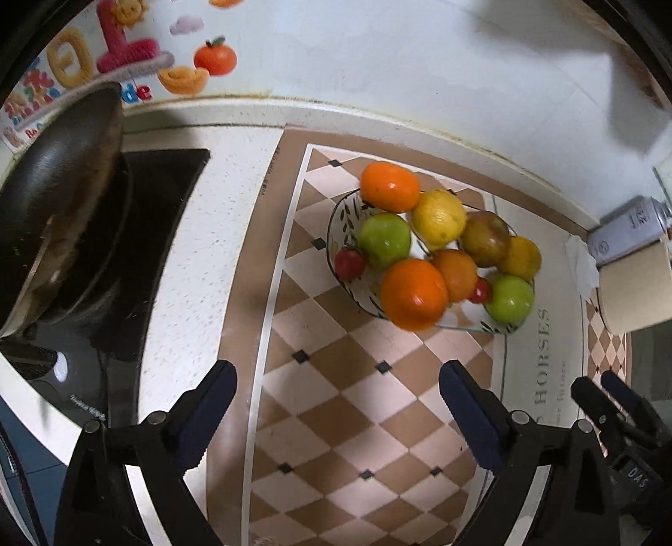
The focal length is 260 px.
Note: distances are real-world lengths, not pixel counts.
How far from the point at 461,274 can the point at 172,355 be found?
295 millimetres

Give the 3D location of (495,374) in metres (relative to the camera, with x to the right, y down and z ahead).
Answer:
(0.193, 0.120, 0.258)

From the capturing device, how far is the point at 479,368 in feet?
0.85

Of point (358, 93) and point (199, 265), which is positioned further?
point (358, 93)

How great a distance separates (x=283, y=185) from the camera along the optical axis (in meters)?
0.30

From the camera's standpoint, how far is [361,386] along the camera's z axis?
0.781ft

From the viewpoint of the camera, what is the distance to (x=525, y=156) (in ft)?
0.99

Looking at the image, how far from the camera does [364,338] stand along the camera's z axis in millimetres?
253

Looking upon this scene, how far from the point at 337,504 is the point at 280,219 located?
31.6 cm

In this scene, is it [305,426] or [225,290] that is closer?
[305,426]

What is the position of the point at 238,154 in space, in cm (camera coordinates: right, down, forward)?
(-12.8, -15.8, 30.6)

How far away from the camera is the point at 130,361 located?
8.10 inches

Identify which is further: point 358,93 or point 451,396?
point 358,93

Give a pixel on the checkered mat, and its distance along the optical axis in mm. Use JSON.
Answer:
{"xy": [335, 425], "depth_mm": 223}

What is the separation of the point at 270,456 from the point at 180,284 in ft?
0.65

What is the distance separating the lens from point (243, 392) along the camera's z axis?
22.1cm

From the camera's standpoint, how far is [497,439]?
5.9 cm

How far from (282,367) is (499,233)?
26.5cm
